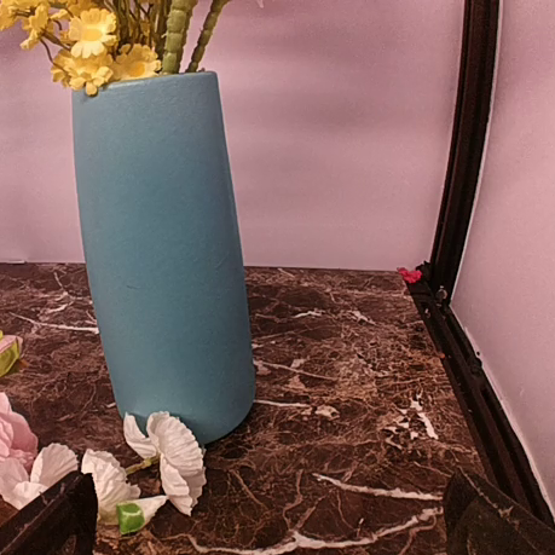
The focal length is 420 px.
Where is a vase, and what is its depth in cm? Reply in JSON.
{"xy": [161, 236], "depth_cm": 18.1}
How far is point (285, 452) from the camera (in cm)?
25.2
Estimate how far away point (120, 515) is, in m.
0.182
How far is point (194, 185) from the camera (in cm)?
17.8
